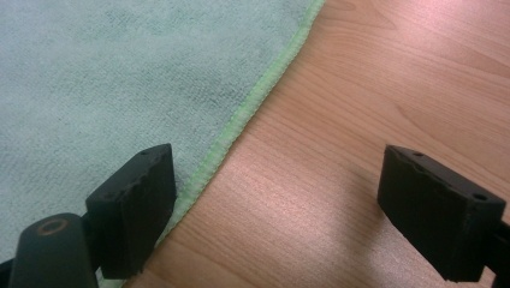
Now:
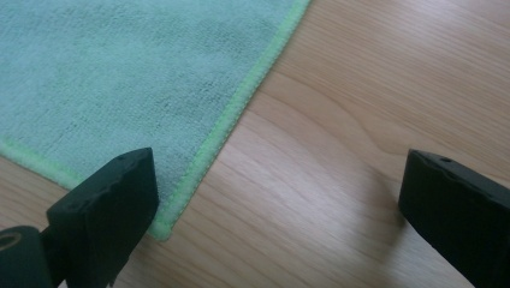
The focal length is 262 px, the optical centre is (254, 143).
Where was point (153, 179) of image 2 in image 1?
on the gripper
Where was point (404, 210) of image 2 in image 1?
on the gripper
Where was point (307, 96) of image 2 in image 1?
out of view
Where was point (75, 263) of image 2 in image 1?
on the gripper
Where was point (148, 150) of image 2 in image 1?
on the gripper
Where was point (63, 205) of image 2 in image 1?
on the gripper
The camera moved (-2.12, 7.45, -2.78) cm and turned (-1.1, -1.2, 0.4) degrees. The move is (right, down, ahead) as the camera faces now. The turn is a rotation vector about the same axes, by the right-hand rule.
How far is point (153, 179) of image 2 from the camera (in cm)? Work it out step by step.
In image 1: it moves with the camera, so can't triangulate
Depth by eye ≈ 8.2 cm
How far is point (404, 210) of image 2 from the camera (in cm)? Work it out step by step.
In image 1: it moves with the camera, so can't triangulate
Depth by eye ≈ 9.2 cm
